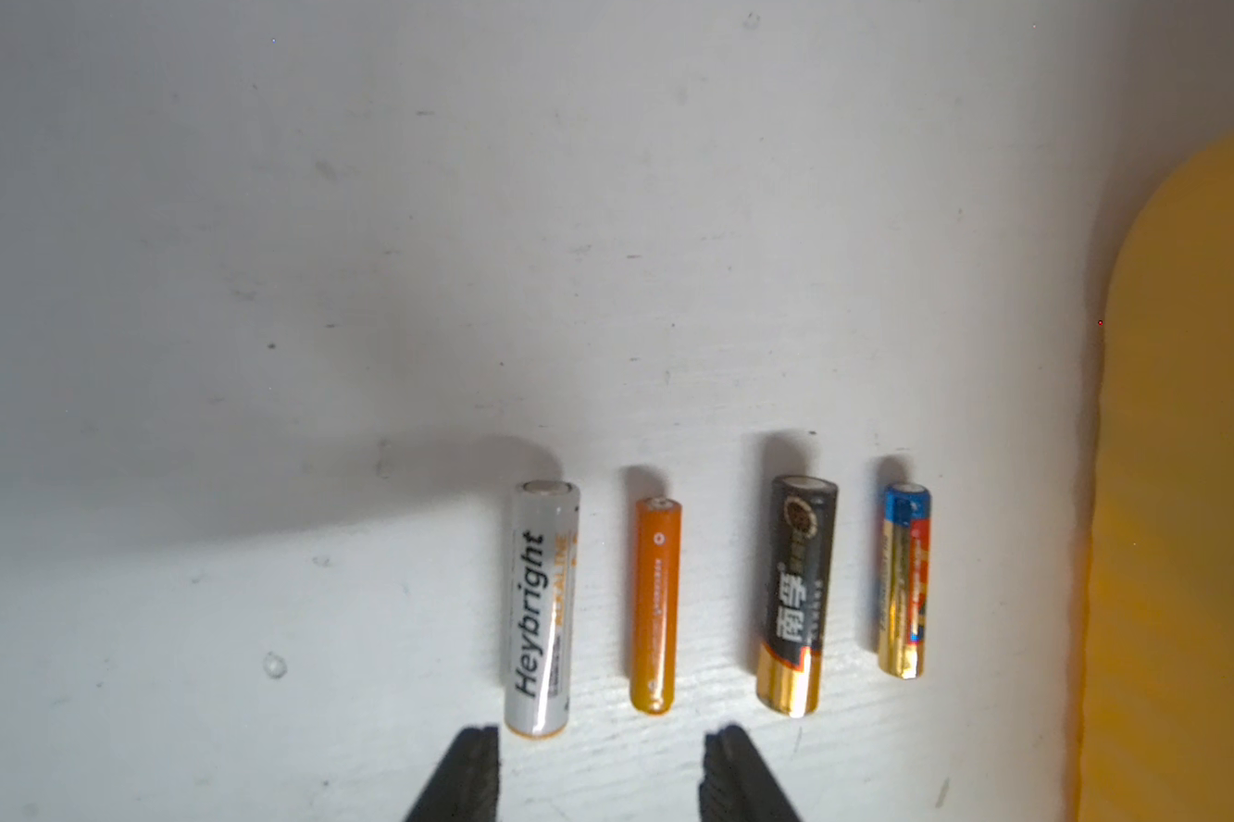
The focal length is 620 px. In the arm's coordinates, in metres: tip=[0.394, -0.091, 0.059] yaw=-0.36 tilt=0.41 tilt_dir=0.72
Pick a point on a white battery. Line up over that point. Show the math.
White battery: at (542, 569)
Going straight down, the gripper lands at: (574, 642)
Gap right in the picture ≈ -0.006 m
Gap up in the picture ≈ 0.016 m
Picture right, in the arm's axes = (cos(yaw), sin(yaw)) = (cos(-0.36), sin(-0.36)) = (0.936, -0.352)
Picture up, in the arm's axes = (-sin(yaw), cos(yaw)) = (0.352, 0.936)
Move = gap right * picture right + gap up * picture up = -0.006 * (0.936, -0.352) + 0.016 * (0.352, 0.936) = (0.000, 0.017) m
Goal = tip + move = (0.394, -0.091) + (0.000, 0.017) = (0.394, -0.074) m
Length of the move = sqrt(0.000^2 + 0.017^2) = 0.017 m
Lined up already (within 0.02 m)? 0.017 < 0.02, so yes
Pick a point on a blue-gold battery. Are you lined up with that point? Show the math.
Blue-gold battery: at (906, 500)
Going straight down, the gripper lands at: (574, 642)
Gap right in the picture ≈ 0.077 m
Gap up in the picture ≈ 0.024 m
Picture right, in the arm's axes = (cos(yaw), sin(yaw)) = (cos(-0.36), sin(-0.36)) = (0.936, -0.352)
Picture up, in the arm's axes = (-sin(yaw), cos(yaw)) = (0.352, 0.936)
Move = gap right * picture right + gap up * picture up = 0.077 * (0.936, -0.352) + 0.024 * (0.352, 0.936) = (0.081, -0.005) m
Goal = tip + move = (0.394, -0.091) + (0.081, -0.005) = (0.475, -0.096) m
Length of the move = sqrt(0.081^2 + (-0.005)^2) = 0.081 m
Lined up (within 0.02 m)? 0.081 >= 0.02, so no
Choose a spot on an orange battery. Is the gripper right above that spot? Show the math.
Orange battery: at (659, 512)
Going straight down, the gripper lands at: (574, 642)
Gap right in the picture ≈ 0.019 m
Gap up in the picture ≈ 0.024 m
Picture right, in the arm's axes = (cos(yaw), sin(yaw)) = (cos(-0.36), sin(-0.36)) = (0.936, -0.352)
Picture up, in the arm's axes = (-sin(yaw), cos(yaw)) = (0.352, 0.936)
Move = gap right * picture right + gap up * picture up = 0.019 * (0.936, -0.352) + 0.024 * (0.352, 0.936) = (0.026, 0.016) m
Goal = tip + move = (0.394, -0.091) + (0.026, 0.016) = (0.420, -0.075) m
Length of the move = sqrt(0.026^2 + 0.016^2) = 0.031 m
Lined up (within 0.02 m)? 0.031 >= 0.02, so no
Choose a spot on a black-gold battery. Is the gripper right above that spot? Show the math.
Black-gold battery: at (802, 523)
Going straight down, the gripper lands at: (574, 642)
Gap right in the picture ≈ 0.049 m
Gap up in the picture ≈ 0.022 m
Picture right, in the arm's axes = (cos(yaw), sin(yaw)) = (cos(-0.36), sin(-0.36)) = (0.936, -0.352)
Picture up, in the arm's axes = (-sin(yaw), cos(yaw)) = (0.352, 0.936)
Move = gap right * picture right + gap up * picture up = 0.049 * (0.936, -0.352) + 0.022 * (0.352, 0.936) = (0.054, 0.003) m
Goal = tip + move = (0.394, -0.091) + (0.054, 0.003) = (0.448, -0.088) m
Length of the move = sqrt(0.054^2 + 0.003^2) = 0.054 m
Lined up (within 0.02 m)? 0.054 >= 0.02, so no
